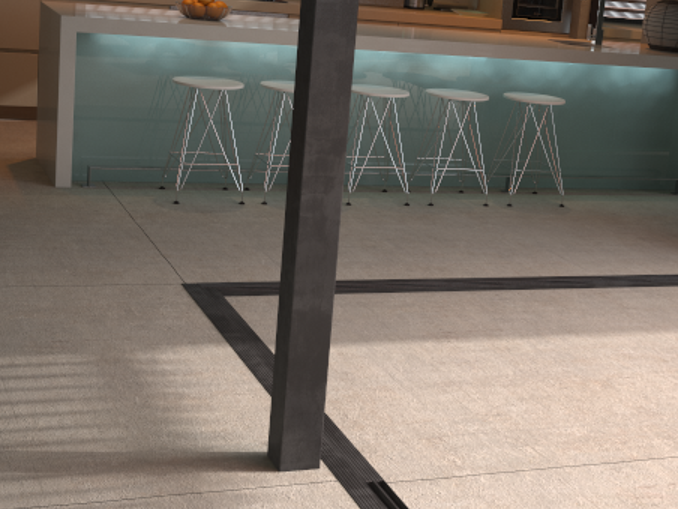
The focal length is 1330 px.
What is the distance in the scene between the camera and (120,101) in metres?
7.35

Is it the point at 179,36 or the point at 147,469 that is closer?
the point at 147,469

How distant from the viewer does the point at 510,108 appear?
320 inches

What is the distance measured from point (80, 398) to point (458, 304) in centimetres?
196

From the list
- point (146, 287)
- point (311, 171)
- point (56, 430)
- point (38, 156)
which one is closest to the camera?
point (311, 171)

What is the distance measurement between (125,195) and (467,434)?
338 cm

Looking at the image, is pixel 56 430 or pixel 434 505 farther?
pixel 56 430

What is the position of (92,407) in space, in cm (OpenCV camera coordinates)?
(-76, 47, 421)

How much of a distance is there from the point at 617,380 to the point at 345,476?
4.83ft

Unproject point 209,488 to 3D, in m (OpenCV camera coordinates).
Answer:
(-0.35, 0.64, 3.69)

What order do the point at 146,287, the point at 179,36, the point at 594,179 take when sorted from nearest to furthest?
1. the point at 146,287
2. the point at 179,36
3. the point at 594,179

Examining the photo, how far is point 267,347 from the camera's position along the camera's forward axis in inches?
192

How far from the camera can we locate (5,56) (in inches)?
351

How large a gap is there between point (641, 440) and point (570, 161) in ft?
14.0

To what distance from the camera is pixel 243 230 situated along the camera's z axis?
6.60 meters

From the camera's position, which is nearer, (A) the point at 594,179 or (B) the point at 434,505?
(B) the point at 434,505

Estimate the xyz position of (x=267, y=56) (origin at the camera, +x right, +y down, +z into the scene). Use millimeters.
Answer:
(-396, -1117, 7549)

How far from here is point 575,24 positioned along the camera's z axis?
33.3 ft

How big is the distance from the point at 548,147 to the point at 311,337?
4839 millimetres

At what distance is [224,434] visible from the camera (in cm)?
407

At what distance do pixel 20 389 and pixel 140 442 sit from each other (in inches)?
21.9

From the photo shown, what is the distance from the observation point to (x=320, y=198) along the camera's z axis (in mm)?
3645

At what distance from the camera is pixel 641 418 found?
4.50 metres
